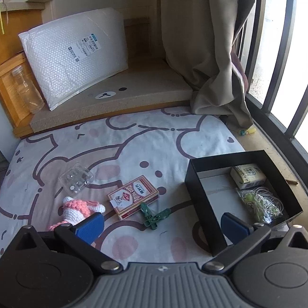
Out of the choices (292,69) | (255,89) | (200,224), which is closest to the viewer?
(200,224)

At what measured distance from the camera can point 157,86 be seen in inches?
22.15

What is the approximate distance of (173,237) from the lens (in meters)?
0.290

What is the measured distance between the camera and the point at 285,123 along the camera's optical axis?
1.436 ft

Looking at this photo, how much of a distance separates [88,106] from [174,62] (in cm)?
38.4

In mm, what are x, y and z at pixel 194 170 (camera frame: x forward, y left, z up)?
(310, -72, -30)

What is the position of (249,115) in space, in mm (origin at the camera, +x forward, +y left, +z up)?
(530, -319, 139)

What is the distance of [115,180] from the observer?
0.382m

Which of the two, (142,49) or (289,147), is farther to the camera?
(142,49)

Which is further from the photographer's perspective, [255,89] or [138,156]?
[255,89]

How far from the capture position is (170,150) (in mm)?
443

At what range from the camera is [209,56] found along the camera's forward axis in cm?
50.1

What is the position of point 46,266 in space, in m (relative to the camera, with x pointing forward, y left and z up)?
(0.049, 0.043, -0.042)

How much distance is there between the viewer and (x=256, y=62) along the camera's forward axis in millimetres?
486

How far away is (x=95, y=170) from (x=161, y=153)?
0.545ft

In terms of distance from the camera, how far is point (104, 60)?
0.611 metres

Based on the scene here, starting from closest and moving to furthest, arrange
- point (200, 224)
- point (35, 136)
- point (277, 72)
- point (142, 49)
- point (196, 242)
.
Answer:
point (196, 242)
point (200, 224)
point (277, 72)
point (35, 136)
point (142, 49)

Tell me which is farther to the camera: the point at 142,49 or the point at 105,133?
the point at 142,49

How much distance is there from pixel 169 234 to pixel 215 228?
9.0 centimetres

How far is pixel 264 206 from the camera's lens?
28.9 centimetres

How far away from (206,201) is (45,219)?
1.087 ft

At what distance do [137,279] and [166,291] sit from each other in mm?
11

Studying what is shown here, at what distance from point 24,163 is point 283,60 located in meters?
0.817
